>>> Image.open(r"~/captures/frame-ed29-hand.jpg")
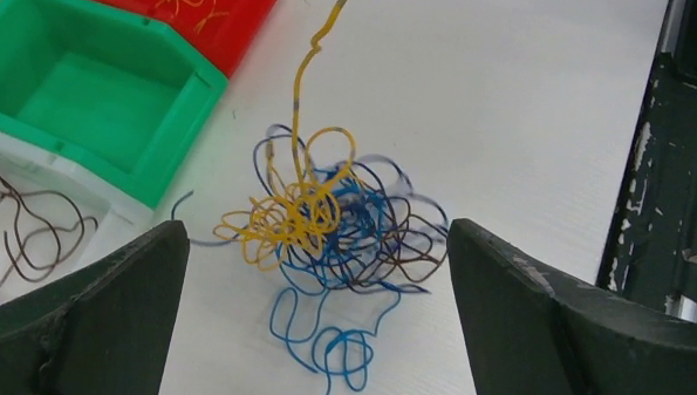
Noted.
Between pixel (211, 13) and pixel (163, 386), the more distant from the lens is pixel (211, 13).
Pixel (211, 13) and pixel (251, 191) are 7.1 in apart.
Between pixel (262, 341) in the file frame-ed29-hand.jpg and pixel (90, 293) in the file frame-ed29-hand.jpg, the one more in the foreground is pixel (90, 293) in the file frame-ed29-hand.jpg.
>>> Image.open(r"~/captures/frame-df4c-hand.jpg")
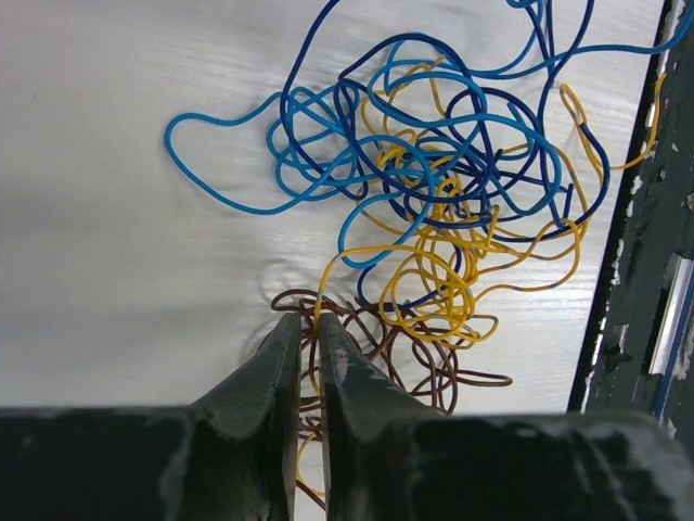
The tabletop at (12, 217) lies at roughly 5.7 in from the camera.
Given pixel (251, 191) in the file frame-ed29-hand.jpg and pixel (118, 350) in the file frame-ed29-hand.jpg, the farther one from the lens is pixel (251, 191) in the file frame-ed29-hand.jpg.
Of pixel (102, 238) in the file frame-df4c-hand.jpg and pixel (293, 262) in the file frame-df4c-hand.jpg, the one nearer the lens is pixel (102, 238) in the file frame-df4c-hand.jpg.
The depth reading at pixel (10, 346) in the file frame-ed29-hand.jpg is 2.6 in.
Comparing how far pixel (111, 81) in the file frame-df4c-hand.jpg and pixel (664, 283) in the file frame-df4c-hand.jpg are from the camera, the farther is pixel (664, 283) in the file frame-df4c-hand.jpg.
